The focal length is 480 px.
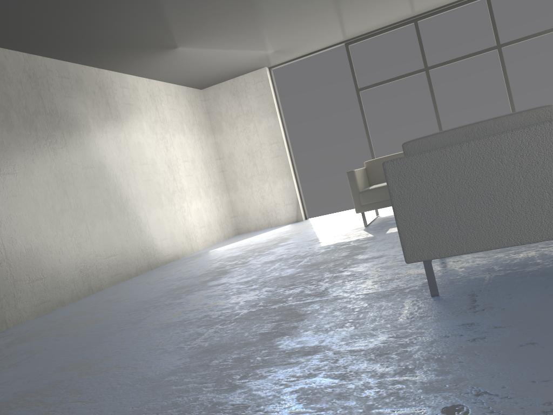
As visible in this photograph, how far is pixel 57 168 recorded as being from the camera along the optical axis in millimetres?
4815

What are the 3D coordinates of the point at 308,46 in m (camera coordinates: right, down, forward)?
(0.46, -2.35, 6.99)

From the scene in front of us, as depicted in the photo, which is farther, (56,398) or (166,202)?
(166,202)

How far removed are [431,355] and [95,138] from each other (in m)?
4.86

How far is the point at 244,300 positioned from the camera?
2825mm

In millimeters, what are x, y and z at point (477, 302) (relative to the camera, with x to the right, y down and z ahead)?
(750, 353, 1786)

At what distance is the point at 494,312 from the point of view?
165cm

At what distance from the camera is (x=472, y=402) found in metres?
1.11

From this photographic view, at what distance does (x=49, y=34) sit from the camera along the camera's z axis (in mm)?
4467

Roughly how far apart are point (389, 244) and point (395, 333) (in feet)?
6.17

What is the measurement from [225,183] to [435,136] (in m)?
6.27

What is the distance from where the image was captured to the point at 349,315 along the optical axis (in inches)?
79.6

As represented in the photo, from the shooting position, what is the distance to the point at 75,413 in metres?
1.67

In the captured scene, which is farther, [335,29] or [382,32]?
[382,32]

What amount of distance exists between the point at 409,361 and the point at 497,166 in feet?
2.83

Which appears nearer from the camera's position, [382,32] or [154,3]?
[154,3]

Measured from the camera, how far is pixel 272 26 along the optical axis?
18.8ft

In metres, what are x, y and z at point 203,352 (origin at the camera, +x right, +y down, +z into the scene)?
(-0.31, 0.61, 2.01)

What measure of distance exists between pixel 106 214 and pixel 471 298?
4.36 meters

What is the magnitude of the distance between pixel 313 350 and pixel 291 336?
0.77 feet

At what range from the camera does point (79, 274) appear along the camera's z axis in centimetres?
479

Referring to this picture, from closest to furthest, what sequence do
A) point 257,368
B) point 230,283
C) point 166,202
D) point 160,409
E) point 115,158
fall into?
point 160,409 → point 257,368 → point 230,283 → point 115,158 → point 166,202

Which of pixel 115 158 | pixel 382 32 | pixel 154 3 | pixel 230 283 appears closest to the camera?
pixel 230 283
